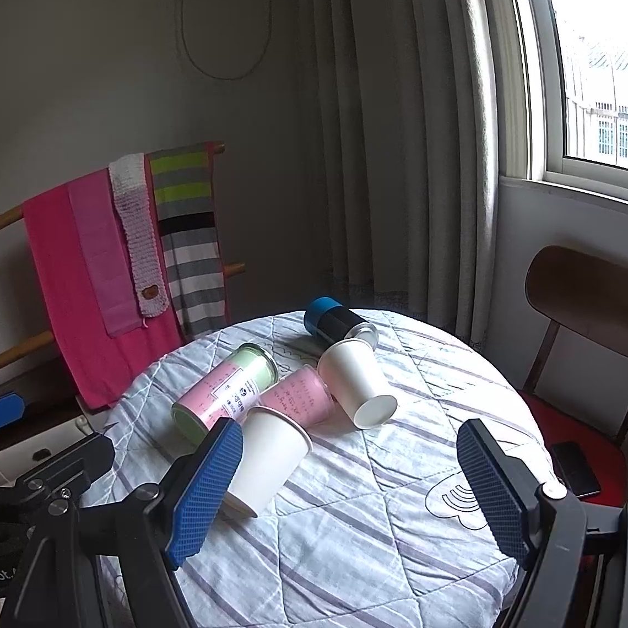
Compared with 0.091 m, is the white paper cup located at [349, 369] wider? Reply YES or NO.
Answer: NO
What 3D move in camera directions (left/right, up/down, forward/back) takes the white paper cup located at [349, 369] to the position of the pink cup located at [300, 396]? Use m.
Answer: 0.051 m to the left, 0.027 m down, 0.018 m back
